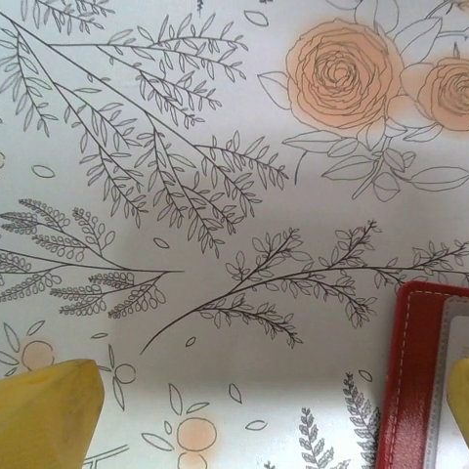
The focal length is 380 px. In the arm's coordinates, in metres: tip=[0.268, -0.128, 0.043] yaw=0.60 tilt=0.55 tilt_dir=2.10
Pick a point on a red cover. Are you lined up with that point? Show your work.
Red cover: at (411, 366)
Going straight down, the gripper lands at: (284, 349)
Error right in the image ≈ 0.041 m
Error up in the image ≈ -0.006 m
Image right, in the arm's axes = (cos(yaw), sin(yaw)) = (cos(0.60), sin(0.60)) = (0.825, 0.565)
Image up, in the arm's axes = (-sin(yaw), cos(yaw)) = (-0.565, 0.825)
Move = error right × image right + error up × image up = 0.041 × (0.825, 0.565) + (-0.006) × (-0.565, 0.825) = (0.037, 0.018) m
Target = tip + move = (0.268, -0.128) + (0.037, 0.018) = (0.305, -0.110) m
Distance to move = √(0.037² + 0.018²) = 0.041 m
Lined up (within 0.02 m)? 0.041 ≥ 0.02, so no
